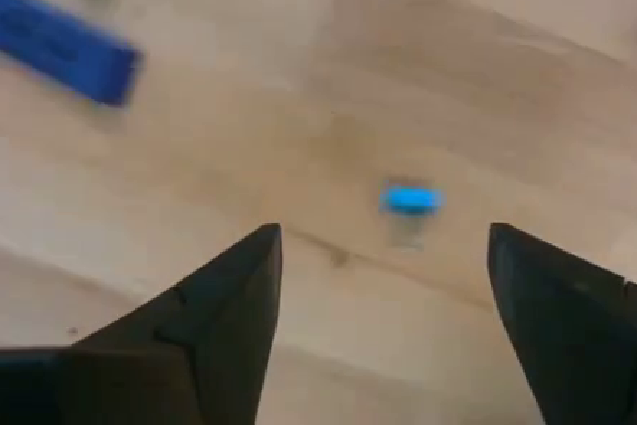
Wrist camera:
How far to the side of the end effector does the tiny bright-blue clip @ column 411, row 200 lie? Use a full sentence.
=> The lateral move that lines the hand up with the tiny bright-blue clip @ column 411, row 200 is 0.7 centimeters right.
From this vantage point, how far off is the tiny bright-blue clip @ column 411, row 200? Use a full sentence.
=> The tiny bright-blue clip @ column 411, row 200 lies at roughly 14.4 centimeters from the camera.
